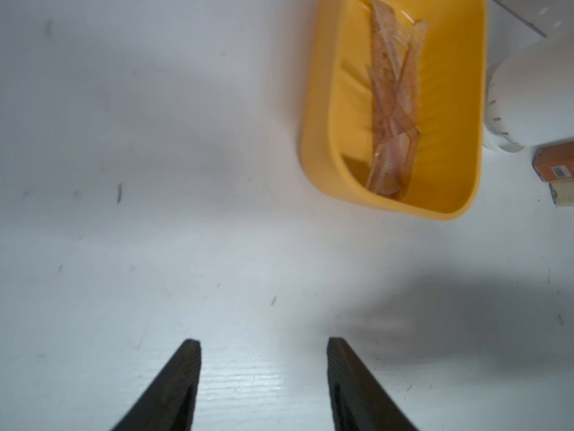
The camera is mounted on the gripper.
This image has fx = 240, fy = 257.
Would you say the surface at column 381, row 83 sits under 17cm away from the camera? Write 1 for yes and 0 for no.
0

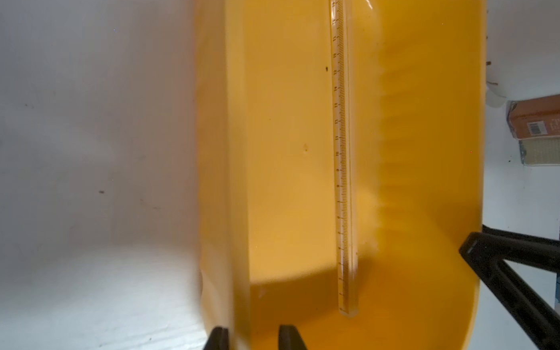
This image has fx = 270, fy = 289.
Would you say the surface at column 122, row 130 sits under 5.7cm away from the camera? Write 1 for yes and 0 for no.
0

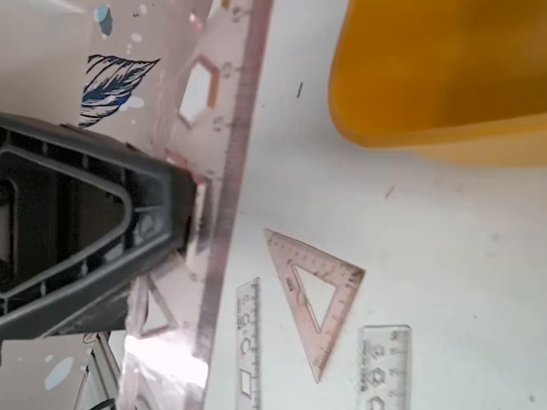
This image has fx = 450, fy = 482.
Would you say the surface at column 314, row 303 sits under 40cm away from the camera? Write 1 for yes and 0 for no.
1

